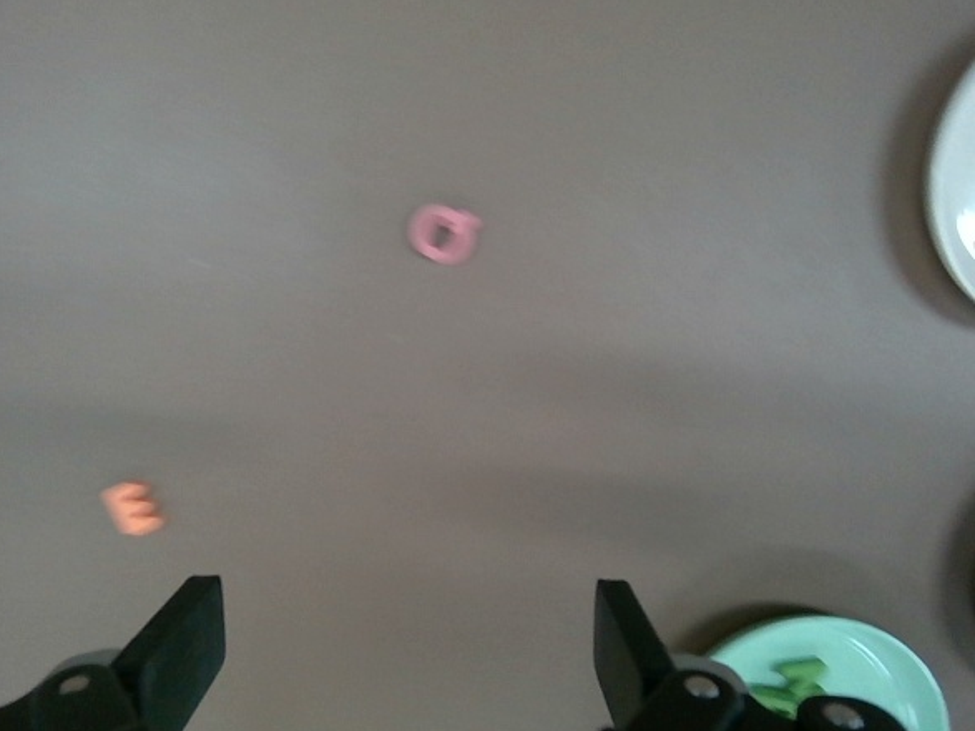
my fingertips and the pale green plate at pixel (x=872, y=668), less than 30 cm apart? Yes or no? No.
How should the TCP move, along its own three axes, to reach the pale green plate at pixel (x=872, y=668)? Right: 30.6 cm, then down: 16.9 cm, then forward: 26.8 cm.
